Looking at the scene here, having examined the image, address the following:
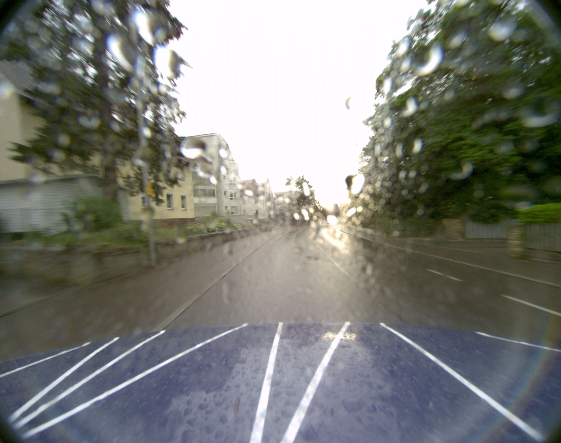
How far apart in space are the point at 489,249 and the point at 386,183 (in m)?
10.3

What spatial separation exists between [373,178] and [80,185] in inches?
669

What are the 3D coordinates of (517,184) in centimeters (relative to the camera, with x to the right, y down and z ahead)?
(1205, -199, 1006)

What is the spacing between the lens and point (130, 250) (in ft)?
18.5

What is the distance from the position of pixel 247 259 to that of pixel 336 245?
6685mm

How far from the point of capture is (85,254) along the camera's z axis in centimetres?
467

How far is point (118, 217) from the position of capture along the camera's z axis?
21.3ft

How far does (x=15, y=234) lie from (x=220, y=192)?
2804 centimetres

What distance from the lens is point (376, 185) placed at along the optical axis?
15.6 metres

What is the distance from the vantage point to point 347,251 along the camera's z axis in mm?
10405

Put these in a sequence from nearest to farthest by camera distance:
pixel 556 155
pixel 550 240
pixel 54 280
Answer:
1. pixel 54 280
2. pixel 550 240
3. pixel 556 155

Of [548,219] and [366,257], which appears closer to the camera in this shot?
[548,219]

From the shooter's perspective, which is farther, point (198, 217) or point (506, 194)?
point (198, 217)

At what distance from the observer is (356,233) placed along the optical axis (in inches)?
805

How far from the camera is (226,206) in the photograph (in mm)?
35156

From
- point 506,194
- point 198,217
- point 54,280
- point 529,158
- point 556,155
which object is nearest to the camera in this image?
point 54,280

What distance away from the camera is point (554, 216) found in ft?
18.1

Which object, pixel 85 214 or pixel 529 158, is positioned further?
pixel 529 158

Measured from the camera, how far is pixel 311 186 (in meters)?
51.9

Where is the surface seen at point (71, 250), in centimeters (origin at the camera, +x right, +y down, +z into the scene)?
(-502, 63, 471)

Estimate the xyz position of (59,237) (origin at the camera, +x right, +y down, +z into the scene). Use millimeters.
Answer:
(-7258, 440, 6437)

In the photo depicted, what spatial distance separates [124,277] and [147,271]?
2.82ft

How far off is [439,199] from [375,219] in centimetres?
487
